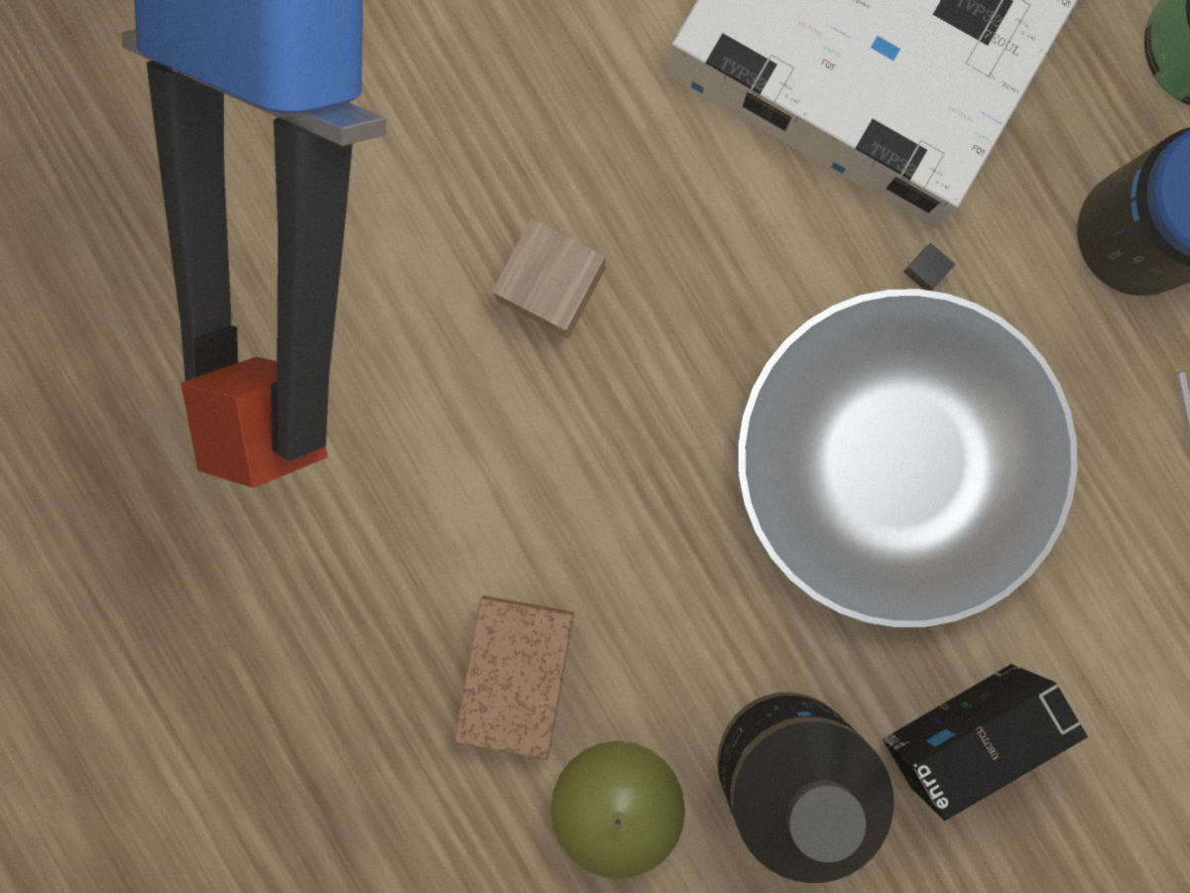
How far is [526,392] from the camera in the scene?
81.1 cm

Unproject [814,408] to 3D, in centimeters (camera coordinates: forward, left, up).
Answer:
(80.3, -10.8, 1.9)

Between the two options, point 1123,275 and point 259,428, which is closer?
point 259,428

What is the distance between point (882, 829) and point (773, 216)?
0.30 meters

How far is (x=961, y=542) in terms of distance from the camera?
2.619 ft

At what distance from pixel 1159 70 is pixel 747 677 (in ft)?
1.17

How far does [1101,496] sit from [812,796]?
25.2cm

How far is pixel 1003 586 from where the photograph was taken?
77.2 centimetres

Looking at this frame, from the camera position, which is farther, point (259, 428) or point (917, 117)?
point (917, 117)

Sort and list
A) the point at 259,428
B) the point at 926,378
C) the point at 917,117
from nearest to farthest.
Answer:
the point at 259,428 < the point at 917,117 < the point at 926,378

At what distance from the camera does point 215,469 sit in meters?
0.60

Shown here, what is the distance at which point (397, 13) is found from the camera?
81.8 centimetres

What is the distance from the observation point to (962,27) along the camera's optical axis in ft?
2.48

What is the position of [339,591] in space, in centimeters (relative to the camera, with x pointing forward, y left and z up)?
(80.9, 12.6, -7.2)

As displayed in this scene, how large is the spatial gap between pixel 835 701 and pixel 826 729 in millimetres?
112

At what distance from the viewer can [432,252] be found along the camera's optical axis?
2.670 feet

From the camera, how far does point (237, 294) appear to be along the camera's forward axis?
814mm

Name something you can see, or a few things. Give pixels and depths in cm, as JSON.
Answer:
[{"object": "bottle", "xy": [804, 788], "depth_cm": 65.9}, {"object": "bowl", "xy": [907, 457], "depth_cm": 80.4}]
